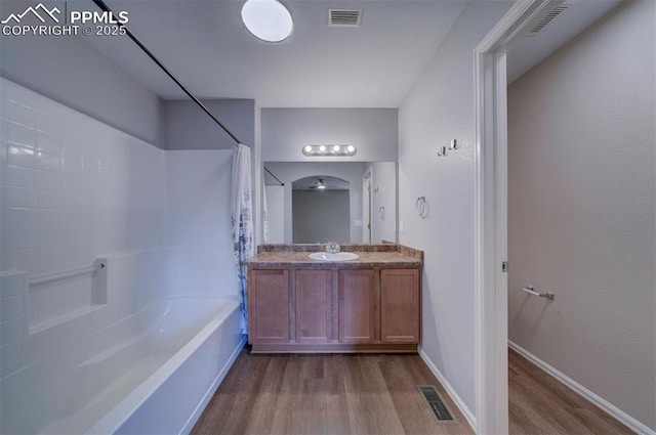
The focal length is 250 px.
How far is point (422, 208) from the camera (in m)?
2.207
